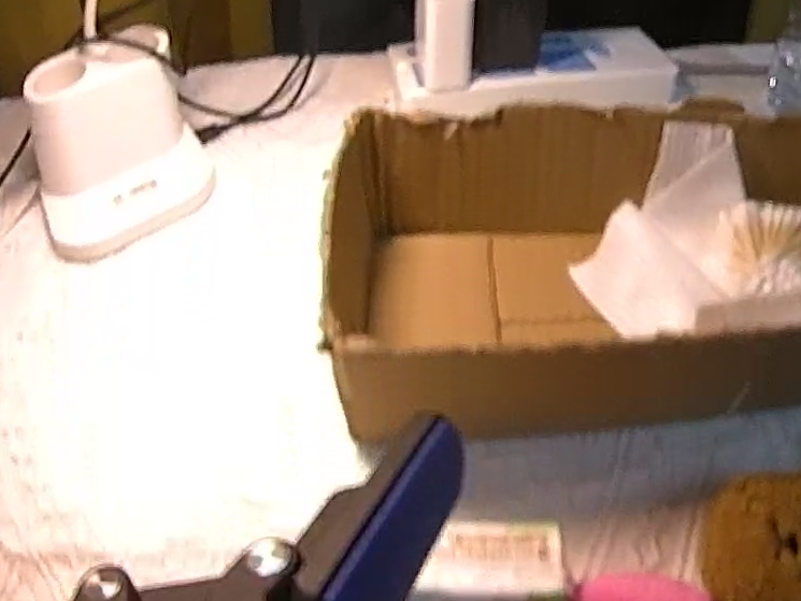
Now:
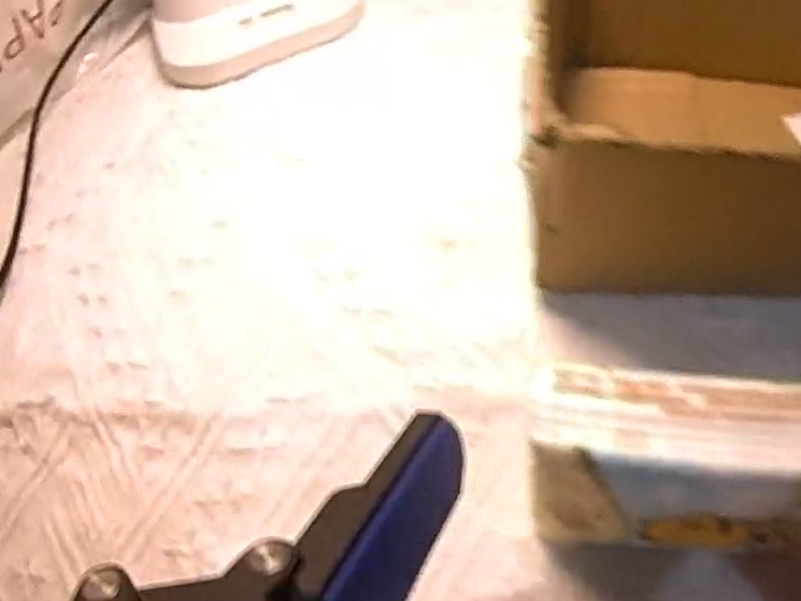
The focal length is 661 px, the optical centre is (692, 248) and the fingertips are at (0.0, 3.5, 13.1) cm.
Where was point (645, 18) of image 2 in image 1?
[439, 191]
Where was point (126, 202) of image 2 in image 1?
[36, 372]
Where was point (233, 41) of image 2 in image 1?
[109, 220]
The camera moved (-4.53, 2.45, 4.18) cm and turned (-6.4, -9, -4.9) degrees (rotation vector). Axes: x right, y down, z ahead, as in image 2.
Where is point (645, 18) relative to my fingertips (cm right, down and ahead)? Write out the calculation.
In image 1: (439, 191)
Lens distortion: too large to triangulate
Estimated depth: about 24.5 cm
Right of the camera: about -1.8 cm
Down from the camera: about -8.9 cm
Offset = (right, down, depth) - fingertips = (-1.8, -8.9, 24.5) - (0.0, 3.5, 13.1) = (-1.8, -12.4, 11.4) cm
Would the fingertips close on that exact spot? no
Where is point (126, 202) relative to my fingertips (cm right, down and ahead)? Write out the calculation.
In image 1: (36, 372)
Lens distortion: too large to triangulate
Estimated depth: about 16.9 cm
Right of the camera: about -20.0 cm
Down from the camera: about -1.6 cm
Offset = (right, down, depth) - fingertips = (-20.0, -1.6, 16.9) - (0.0, 3.5, 13.1) = (-20.0, -5.1, 3.8) cm
Would the fingertips close on that exact spot? no
